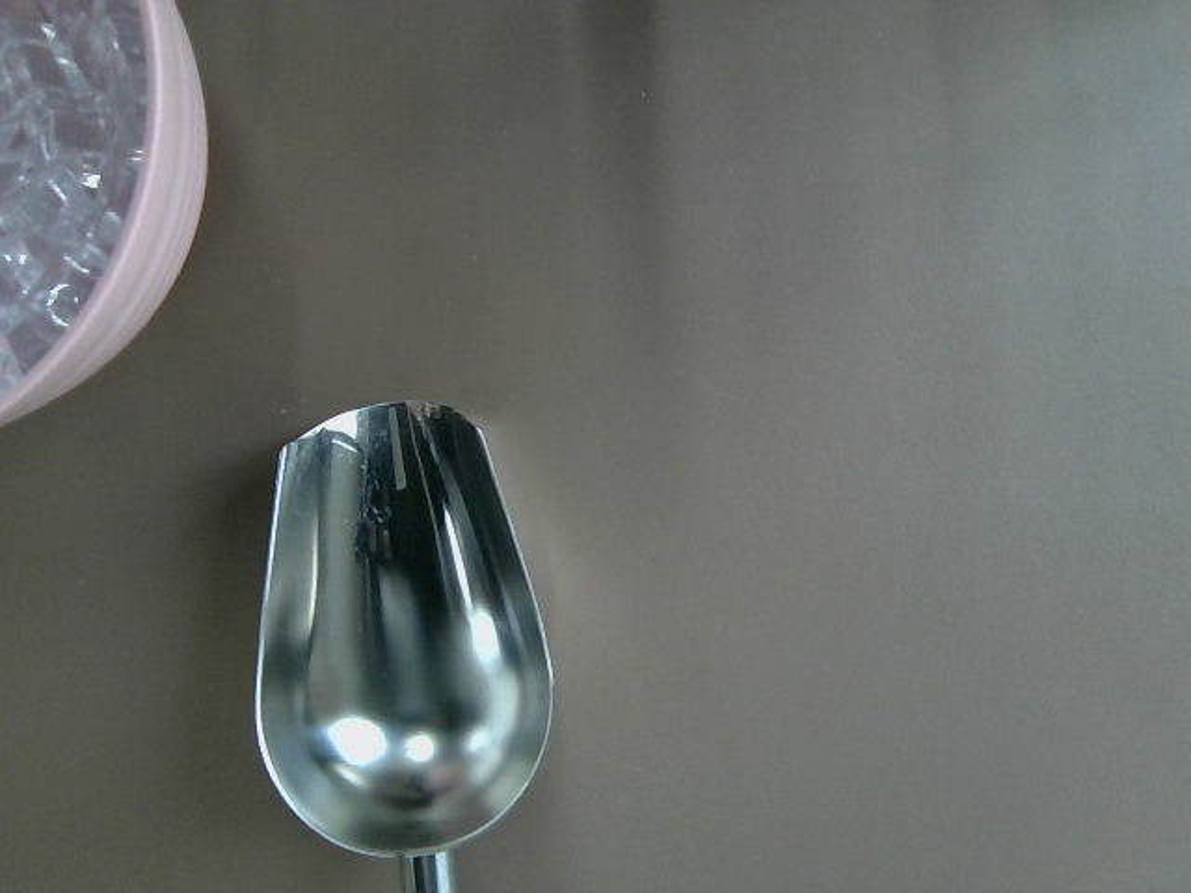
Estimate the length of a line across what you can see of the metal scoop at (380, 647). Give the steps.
Physical size ≈ 9.5 cm
Edges: (259, 647), (548, 647)
Size in pixels = 548 - 259 = 289 px
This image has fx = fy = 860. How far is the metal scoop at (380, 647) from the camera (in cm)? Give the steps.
Distance = focal length * physical size / size in pixels = 860 * 9.5 / 289 = 28.3 cm
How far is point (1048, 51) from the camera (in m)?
0.302
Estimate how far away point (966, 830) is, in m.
0.318
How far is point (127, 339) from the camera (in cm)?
25.5
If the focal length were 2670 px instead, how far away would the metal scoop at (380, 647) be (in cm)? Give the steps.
Distance = focal length * physical size / size in pixels = 2670 * 9.5 / 289 = 87.8 cm
